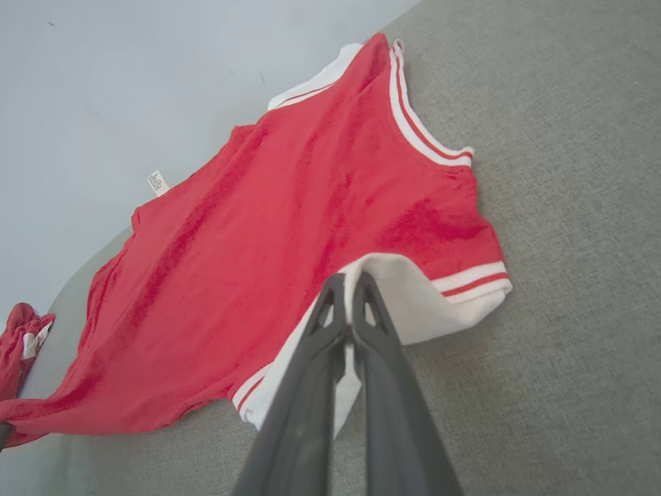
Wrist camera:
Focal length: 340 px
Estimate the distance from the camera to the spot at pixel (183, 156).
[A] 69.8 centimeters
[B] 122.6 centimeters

[A]

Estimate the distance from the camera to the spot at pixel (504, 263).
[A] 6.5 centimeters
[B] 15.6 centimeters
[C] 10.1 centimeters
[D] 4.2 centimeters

[B]

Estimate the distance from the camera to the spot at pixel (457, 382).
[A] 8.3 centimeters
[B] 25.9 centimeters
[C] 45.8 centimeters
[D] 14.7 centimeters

[D]

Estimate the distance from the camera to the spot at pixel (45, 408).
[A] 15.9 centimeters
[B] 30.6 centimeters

[B]

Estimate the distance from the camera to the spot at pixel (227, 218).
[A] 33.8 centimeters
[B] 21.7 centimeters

[A]

